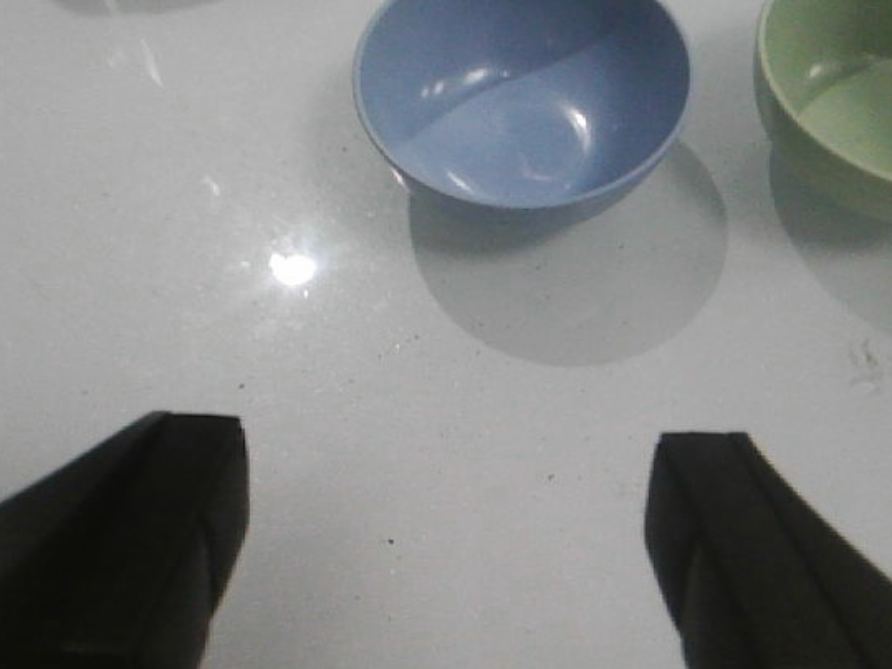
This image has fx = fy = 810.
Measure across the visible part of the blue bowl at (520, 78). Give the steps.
Real size ≈ 13.1 cm
Edges: (354, 79), (689, 79)
Size in the image = 689 - 354 = 335 px
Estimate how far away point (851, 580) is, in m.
0.080
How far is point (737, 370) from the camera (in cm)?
31.7
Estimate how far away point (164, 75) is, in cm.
40.2
